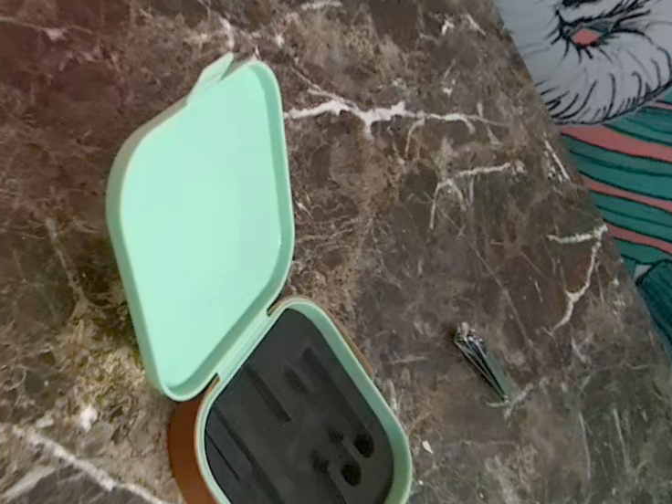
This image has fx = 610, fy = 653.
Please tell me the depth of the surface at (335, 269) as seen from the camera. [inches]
Approximately 14.3 inches
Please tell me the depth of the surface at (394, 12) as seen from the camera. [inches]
Approximately 20.1 inches
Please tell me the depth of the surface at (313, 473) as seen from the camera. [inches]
Approximately 11.6 inches
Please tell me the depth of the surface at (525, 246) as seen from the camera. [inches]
Approximately 21.2 inches
